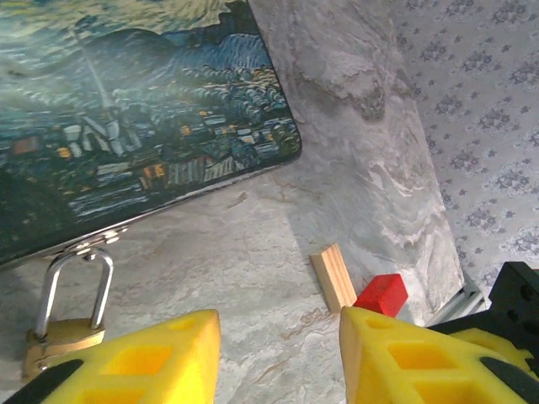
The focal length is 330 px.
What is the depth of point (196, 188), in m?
0.14
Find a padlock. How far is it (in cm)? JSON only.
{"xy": [49, 341], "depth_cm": 14.0}
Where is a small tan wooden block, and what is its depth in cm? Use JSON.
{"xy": [328, 263], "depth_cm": 30.1}
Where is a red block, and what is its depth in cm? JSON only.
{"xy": [384, 296], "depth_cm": 32.9}
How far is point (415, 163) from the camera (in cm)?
54.0
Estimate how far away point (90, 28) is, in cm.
12.0
